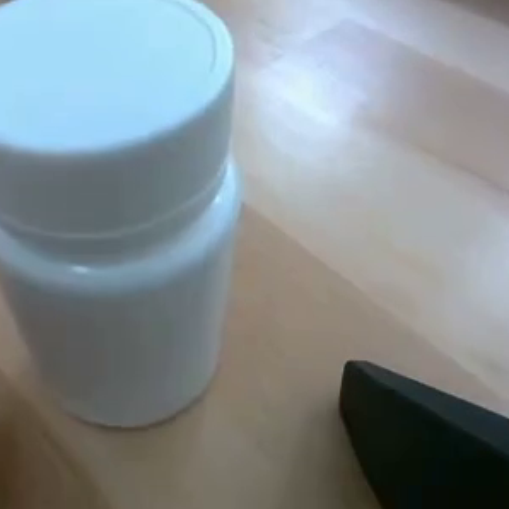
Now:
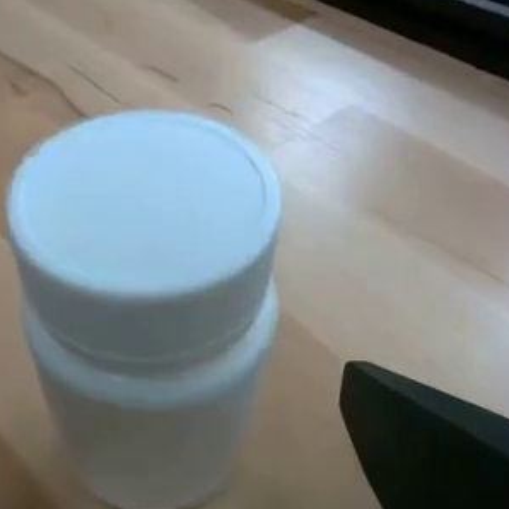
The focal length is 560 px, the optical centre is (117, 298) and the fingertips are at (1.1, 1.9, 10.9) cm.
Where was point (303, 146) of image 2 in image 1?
[295, 63]
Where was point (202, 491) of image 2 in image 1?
[180, 399]
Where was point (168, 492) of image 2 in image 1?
[145, 403]
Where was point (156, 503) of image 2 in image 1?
[136, 416]
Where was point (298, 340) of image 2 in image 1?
[288, 253]
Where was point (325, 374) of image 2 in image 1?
[317, 285]
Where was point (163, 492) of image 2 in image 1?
[140, 403]
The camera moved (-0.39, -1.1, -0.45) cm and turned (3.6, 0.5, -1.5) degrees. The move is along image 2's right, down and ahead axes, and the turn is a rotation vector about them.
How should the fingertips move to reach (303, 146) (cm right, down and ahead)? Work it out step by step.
In image 1: (295, 63)
Lens distortion: small
Without the rotation = (295, 63) rotated by (-3.6, -0.5, 1.5) degrees = (291, 108)
Parallax in y = 108 - 146 = -38 px
Pixels from centre = 108 - 298 = -190 px
Depth = (focal length * move down - pixels from centre * move ahead) / parallax = (560 * (-1.1) - (-190) * (-0.45)) / (-38) = (-616 - 85.5) / (-38) = -701.5 / (-38) = 18.5 cm
Right of the camera = (x - centre x) * depth / focal length = (303 - 117) * 18.5 / 560 = 6.1 cm
Down from the camera = (y - centre y) * depth / focal length = (146 - 298) * 18.5 / 560 = -5.0 cm
Offset = (right, down, depth) - fingertips = (6.1, -5.0, 18.5) - (1.1, 1.9, 10.9) = (5.0, -6.9, 7.6) cm
Between the fingers? no
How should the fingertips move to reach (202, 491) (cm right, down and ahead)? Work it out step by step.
In image 1: (180, 399)
Lens distortion: small
Without the rotation = (180, 399) rotated by (-3.6, -0.5, 1.5) degrees = (173, 437)
Parallax in y = 437 - 491 = -54 px
Pixels from centre = 437 - 298 = 139 px
Depth = (focal length * move down - pixels from centre * move ahead) / parallax = (560 * (-1.1) - 139 * (-0.45)) / (-54) = (-616 - (-62.55)) / (-54) = -553.45 / (-54) = 10.2 cm
Right of the camera = (x - centre x) * depth / focal length = (202 - 117) * 10.2 / 560 = 1.5 cm
Down from the camera = (y - centre y) * depth / focal length = (491 - 298) * 10.2 / 560 = 3.5 cm
Offset = (right, down, depth) - fingertips = (1.5, 3.5, 10.2) - (1.1, 1.9, 10.9) = (0.4, 1.6, -0.7) cm
Between the fingers? maybe
